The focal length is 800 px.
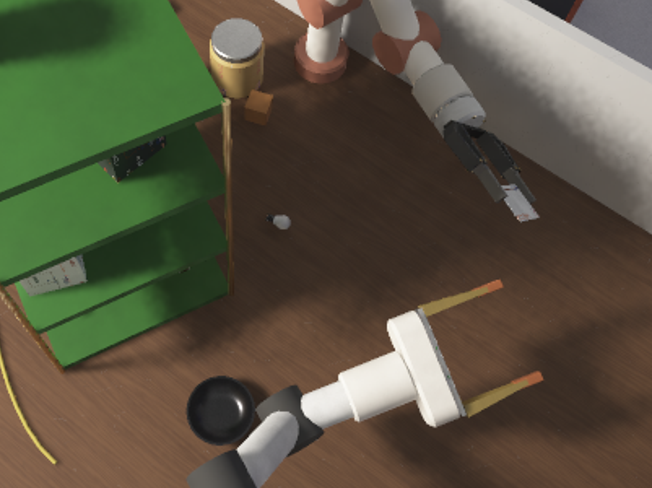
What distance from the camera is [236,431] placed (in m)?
1.041

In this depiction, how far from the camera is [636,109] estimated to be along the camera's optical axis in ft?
3.456

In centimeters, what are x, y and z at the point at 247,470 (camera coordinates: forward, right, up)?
(79.0, -7.7, -21.9)

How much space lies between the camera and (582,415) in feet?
3.632

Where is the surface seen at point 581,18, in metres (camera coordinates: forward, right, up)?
(2.207, 0.693, 0.616)

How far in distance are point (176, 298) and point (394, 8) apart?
1.614 feet

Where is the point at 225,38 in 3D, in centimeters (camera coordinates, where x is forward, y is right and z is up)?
(117.1, -15.1, 30.8)

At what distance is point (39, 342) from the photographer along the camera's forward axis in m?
0.925

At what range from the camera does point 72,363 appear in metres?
1.052

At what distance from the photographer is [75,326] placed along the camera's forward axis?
106.9 cm

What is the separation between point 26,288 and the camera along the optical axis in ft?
2.939

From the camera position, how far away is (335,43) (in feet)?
4.009

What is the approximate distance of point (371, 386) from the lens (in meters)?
0.906
